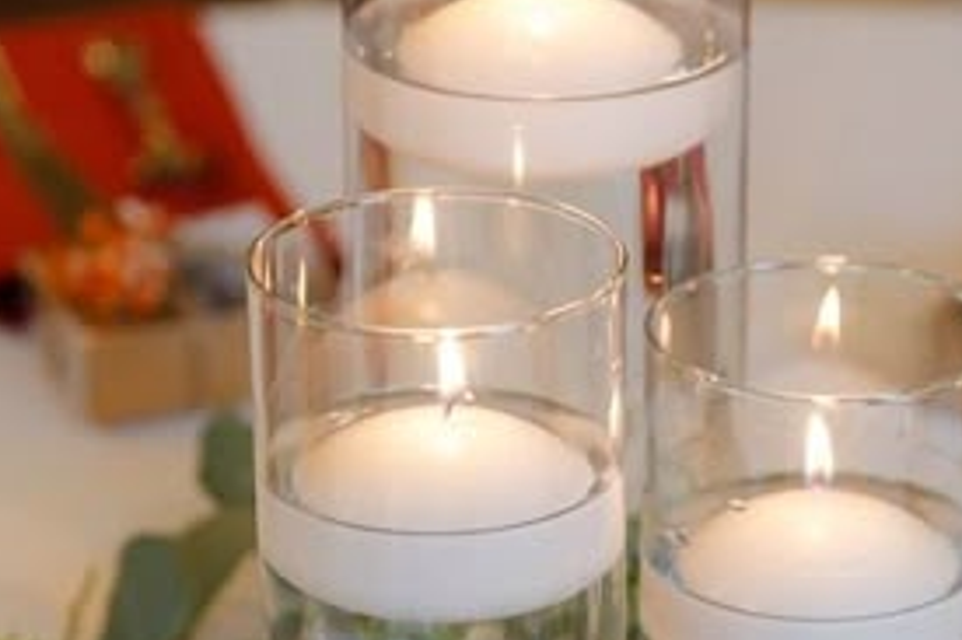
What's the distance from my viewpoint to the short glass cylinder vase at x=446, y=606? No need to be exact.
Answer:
1.1 meters.
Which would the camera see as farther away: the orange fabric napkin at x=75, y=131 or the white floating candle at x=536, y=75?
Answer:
The orange fabric napkin.
